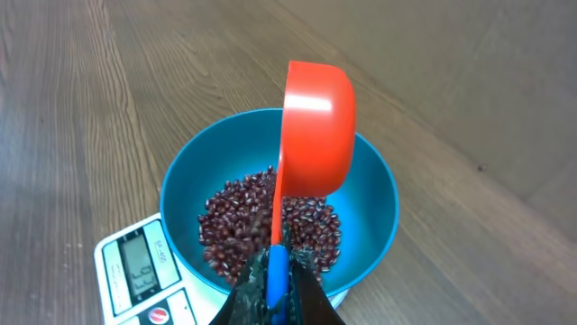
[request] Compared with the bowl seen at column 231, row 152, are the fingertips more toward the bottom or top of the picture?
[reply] Bottom
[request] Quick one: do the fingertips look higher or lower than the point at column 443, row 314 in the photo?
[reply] Higher
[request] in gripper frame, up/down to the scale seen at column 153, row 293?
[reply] Down by 4.9 inches
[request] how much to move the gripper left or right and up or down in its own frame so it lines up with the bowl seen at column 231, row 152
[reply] Left by 2.1 inches / down by 1.4 inches
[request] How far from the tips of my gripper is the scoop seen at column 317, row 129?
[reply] 2.0 inches
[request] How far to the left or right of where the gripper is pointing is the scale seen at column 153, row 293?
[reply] Left by 4.2 inches
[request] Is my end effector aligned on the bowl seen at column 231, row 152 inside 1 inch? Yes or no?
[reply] No
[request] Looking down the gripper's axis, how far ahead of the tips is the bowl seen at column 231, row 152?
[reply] 7.1 inches
